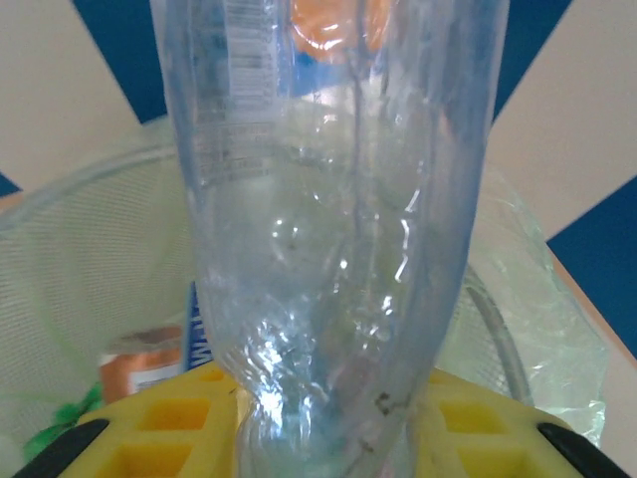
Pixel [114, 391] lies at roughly 0.178 m from the camera.
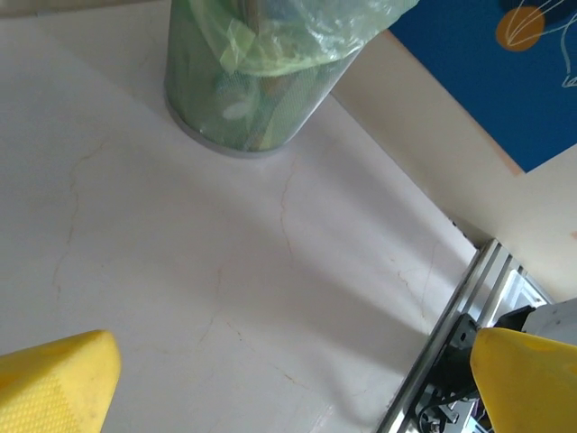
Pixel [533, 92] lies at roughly 0.546 m from the camera.
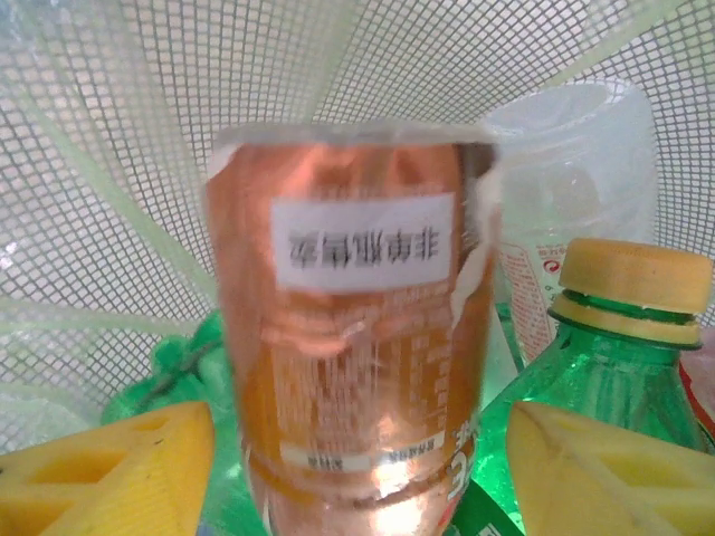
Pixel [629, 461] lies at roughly 0.071 m from the camera.
